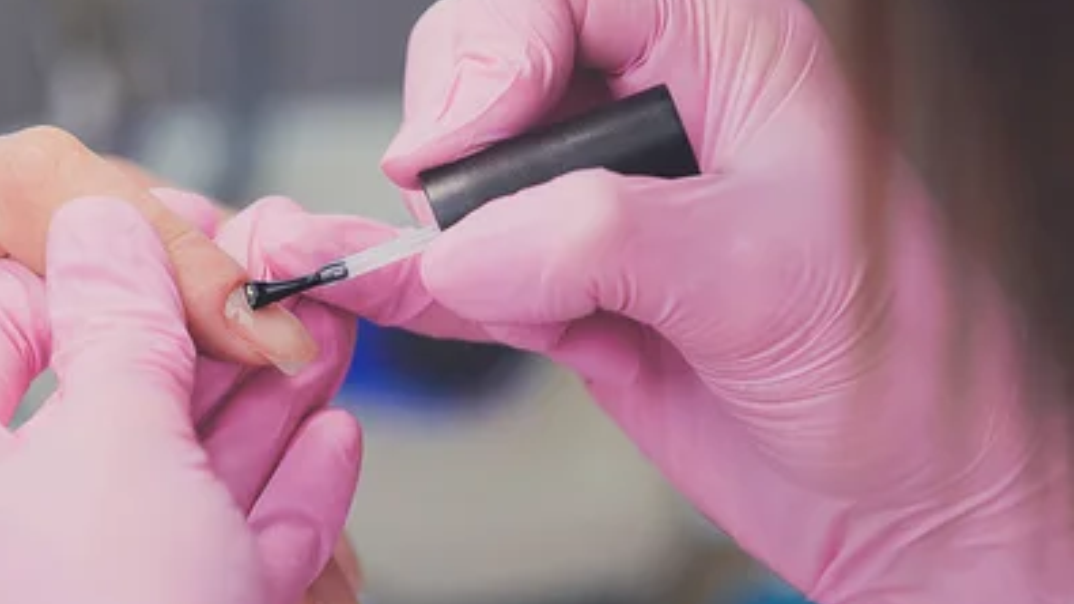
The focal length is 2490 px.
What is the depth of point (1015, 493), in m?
0.365
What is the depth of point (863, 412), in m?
0.356
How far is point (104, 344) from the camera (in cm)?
32.6
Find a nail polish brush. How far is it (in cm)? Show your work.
Position in the image: (520, 170)
Endpoints: (243, 289), (678, 115)
Span in the image = √((678 - 243)² + (289 - 115)²) = 469 px
True span ≈ 6.4 cm
Distance from the camera = focal length × true span / span in the image = 2490 × 6.4 / 469 = 34.0 cm
